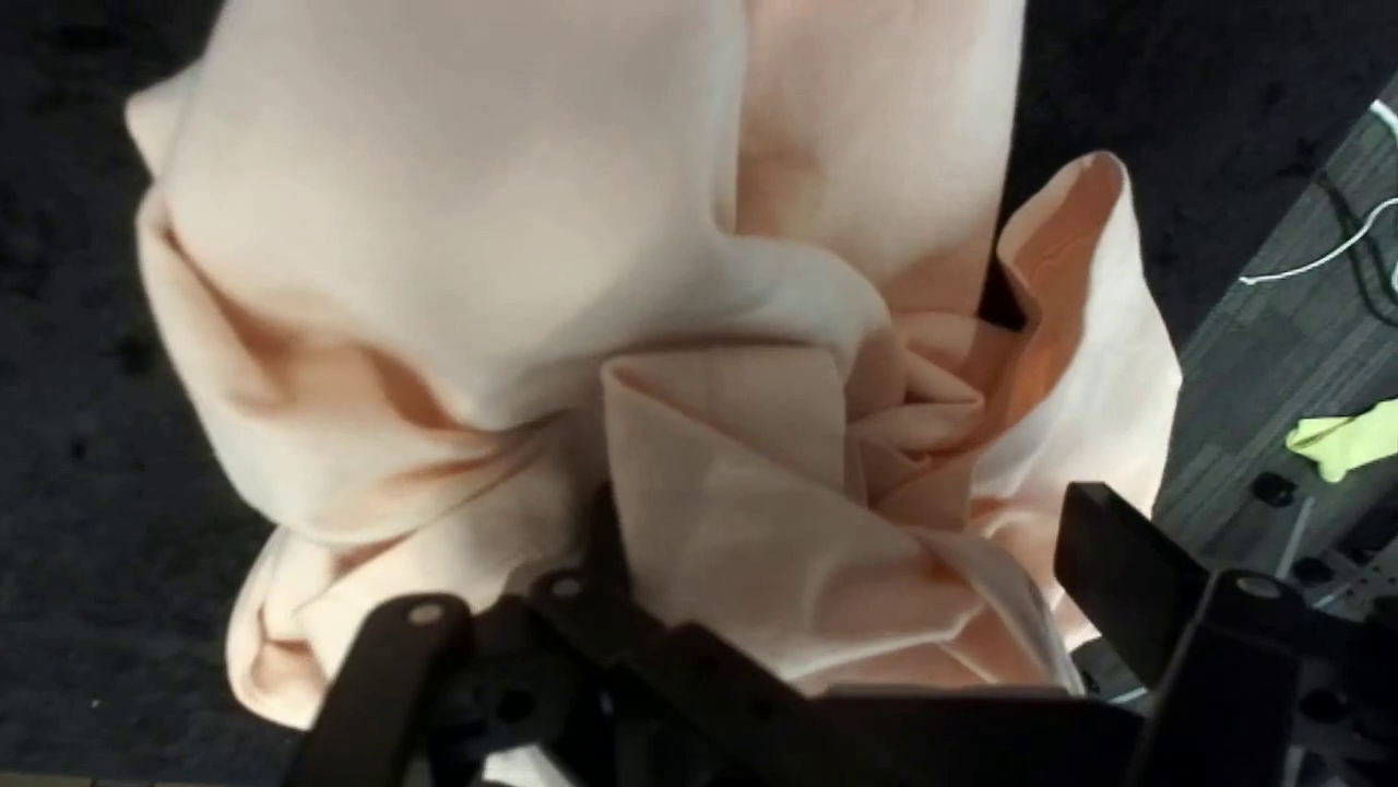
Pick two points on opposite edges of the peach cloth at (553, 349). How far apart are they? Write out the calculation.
True span ≈ 19.3 cm
Edge pixels: (178, 368), (1163, 320)
Span in the image = √((1163 - 178)² + (368 - 320)²) = 986 px
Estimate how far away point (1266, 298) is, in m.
1.370
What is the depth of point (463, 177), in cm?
11.8
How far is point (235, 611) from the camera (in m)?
0.185
